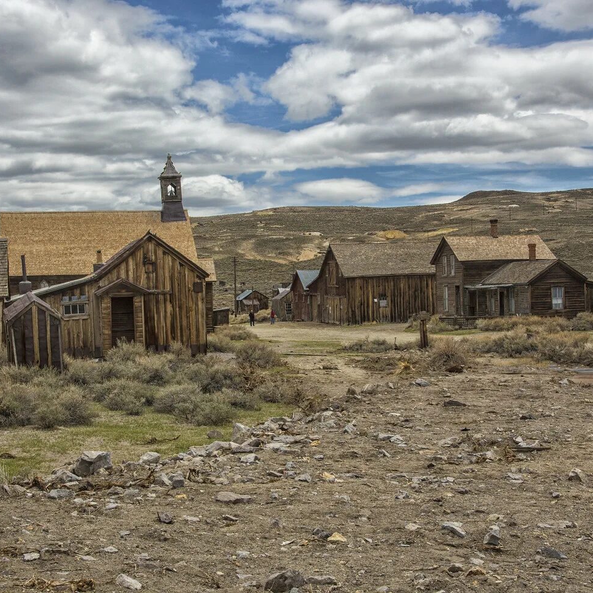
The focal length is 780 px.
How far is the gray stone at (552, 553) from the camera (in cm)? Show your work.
Endpoints: (539, 548), (567, 557)
True span ≈ 20.7 cm
Span in the image = √((567 - 539)² + (557 - 548)²) = 29 px
Distance = focal length × true span / span in the image = 780 × 20.7 / 29 = 556.8 cm
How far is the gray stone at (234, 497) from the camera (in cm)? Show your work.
Endpoints: (215, 496), (252, 500)
True span ≈ 34.4 cm
Span in the image = √((252 - 215)² + (500 - 496)²) = 37 px
Distance = focal length × true span / span in the image = 780 × 34.4 / 37 = 725.2 cm
